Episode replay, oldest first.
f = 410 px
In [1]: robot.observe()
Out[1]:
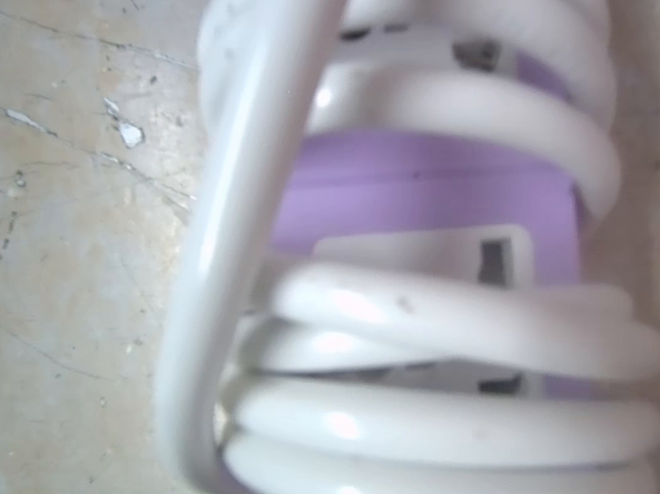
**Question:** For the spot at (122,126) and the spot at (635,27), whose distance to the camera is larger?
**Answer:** the spot at (122,126)

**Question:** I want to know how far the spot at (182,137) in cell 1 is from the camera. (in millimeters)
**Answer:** 126 mm

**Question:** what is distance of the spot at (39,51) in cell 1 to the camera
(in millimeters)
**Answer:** 135 mm

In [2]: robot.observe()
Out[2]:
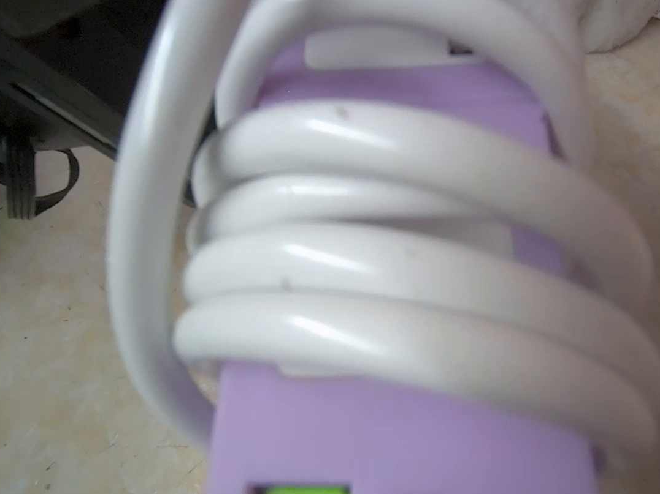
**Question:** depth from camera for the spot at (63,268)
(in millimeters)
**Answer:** 342 mm

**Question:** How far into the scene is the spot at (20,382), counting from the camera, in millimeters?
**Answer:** 299 mm

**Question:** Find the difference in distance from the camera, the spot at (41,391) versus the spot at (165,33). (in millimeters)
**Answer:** 234 mm

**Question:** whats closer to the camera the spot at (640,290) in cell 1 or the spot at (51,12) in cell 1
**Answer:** the spot at (640,290) in cell 1

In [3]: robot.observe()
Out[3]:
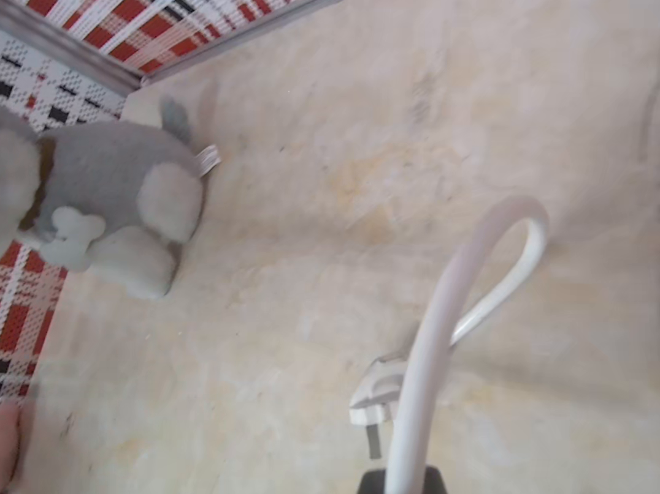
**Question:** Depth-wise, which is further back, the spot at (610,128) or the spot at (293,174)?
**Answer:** the spot at (293,174)

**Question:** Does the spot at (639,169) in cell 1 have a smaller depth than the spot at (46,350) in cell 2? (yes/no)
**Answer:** yes

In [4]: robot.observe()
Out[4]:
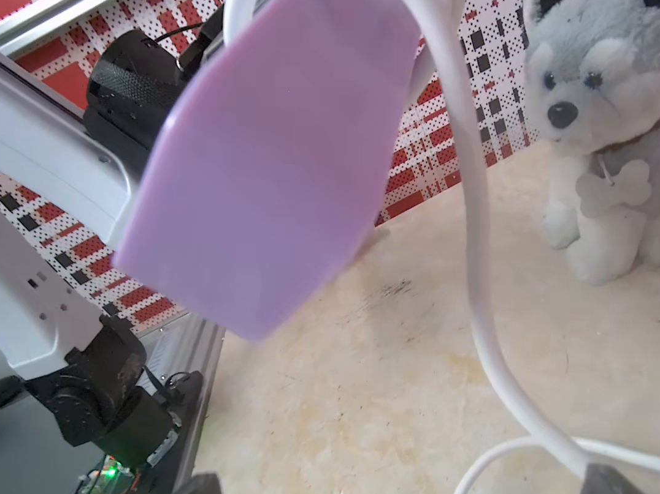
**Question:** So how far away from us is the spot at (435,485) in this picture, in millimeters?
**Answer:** 289 mm

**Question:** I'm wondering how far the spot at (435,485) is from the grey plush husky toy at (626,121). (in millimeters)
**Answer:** 287 mm

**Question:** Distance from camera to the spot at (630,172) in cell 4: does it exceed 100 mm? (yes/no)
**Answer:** yes

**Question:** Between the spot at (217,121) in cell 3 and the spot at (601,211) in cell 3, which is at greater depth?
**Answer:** the spot at (217,121) in cell 3

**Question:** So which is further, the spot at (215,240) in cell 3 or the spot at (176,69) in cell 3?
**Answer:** the spot at (176,69) in cell 3

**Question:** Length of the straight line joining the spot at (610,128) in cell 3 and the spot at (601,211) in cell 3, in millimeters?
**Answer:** 40 mm

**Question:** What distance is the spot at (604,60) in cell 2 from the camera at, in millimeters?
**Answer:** 307 mm

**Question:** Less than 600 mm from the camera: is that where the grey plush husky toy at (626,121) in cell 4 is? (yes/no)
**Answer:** yes

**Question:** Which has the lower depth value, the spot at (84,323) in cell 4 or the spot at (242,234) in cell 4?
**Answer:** the spot at (242,234) in cell 4

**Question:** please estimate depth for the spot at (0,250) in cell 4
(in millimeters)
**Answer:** 375 mm

